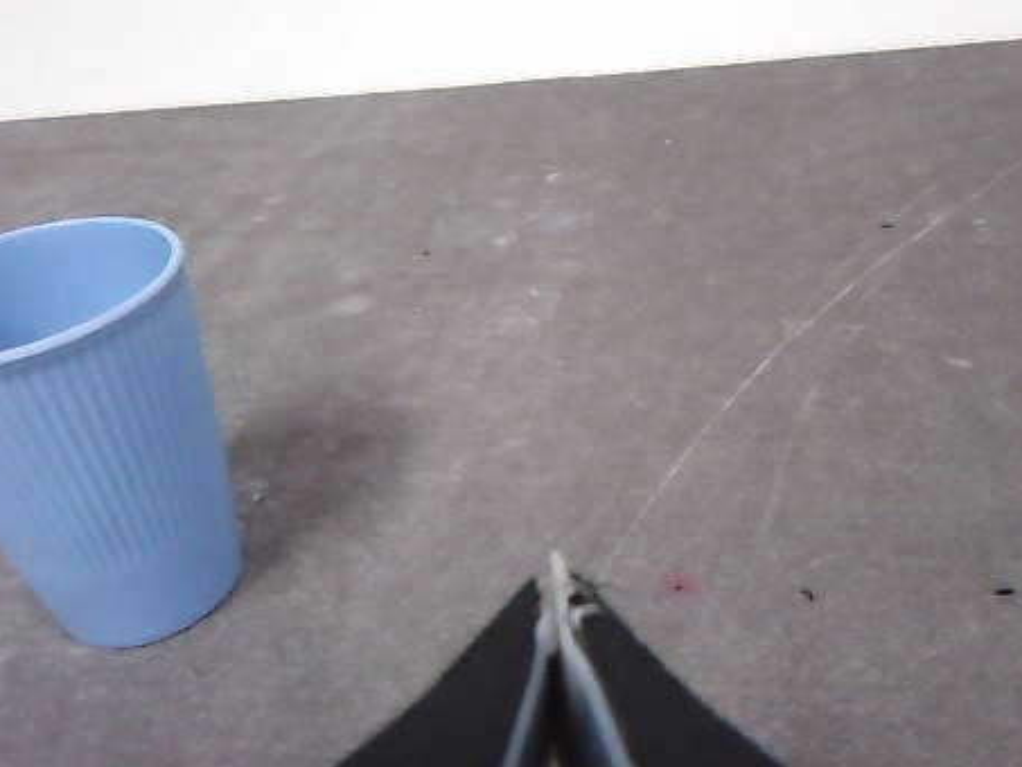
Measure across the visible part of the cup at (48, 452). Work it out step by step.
Actual size: about 12.4 cm
Edges: (3, 234), (88, 640)
Size in the image = sqrt((88 - 3)^2 + (640 - 234)^2) = 415 px
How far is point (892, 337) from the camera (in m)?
0.40
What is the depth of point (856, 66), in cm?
68.1
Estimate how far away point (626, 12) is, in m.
0.70
